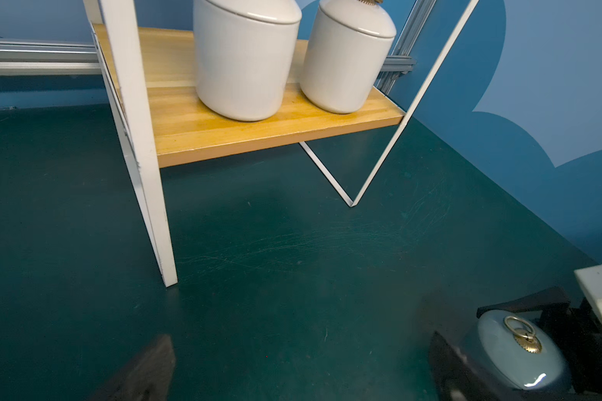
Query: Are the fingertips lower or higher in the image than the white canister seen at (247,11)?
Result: The fingertips are lower in the image.
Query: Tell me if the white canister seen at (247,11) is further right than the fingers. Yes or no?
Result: No.
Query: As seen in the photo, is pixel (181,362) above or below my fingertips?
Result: In the photo, pixel (181,362) is below the fingertips.
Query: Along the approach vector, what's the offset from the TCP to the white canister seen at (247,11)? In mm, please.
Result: Along the gripper's pointing direction, the white canister seen at (247,11) lies ahead of the fingertips by 124 mm.
